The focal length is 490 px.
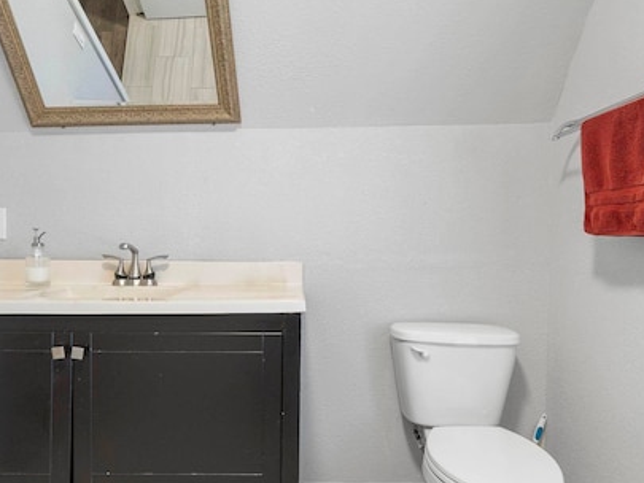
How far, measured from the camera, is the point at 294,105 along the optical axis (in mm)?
1727

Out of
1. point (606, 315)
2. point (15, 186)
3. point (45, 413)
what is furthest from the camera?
point (15, 186)

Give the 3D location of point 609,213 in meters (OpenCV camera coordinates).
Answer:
(0.74, -0.07, 1.30)

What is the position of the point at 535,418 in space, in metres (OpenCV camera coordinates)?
(0.77, 0.65, 1.80)

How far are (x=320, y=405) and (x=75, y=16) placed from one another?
155 cm

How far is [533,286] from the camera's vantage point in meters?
1.80

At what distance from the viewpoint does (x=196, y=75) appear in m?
1.65

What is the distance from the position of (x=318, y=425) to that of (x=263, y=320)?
72cm

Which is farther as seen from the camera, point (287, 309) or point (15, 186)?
point (15, 186)

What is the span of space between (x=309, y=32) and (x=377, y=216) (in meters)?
0.66

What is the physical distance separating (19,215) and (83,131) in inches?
15.0

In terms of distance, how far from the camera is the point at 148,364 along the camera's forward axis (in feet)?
4.02

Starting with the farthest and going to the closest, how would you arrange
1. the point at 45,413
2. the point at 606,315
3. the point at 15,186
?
1. the point at 15,186
2. the point at 606,315
3. the point at 45,413

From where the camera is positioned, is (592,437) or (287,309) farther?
(592,437)

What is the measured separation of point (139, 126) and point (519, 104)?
1.34 metres

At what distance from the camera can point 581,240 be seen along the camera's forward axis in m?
1.61

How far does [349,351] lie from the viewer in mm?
1776

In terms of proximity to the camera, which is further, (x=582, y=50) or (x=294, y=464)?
(x=582, y=50)

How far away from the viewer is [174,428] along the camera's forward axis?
1.22m

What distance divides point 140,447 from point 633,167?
1398mm

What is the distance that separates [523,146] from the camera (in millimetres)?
1807

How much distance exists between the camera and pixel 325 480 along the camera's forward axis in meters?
1.77

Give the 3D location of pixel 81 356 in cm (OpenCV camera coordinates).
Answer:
(-61, 29, 121)
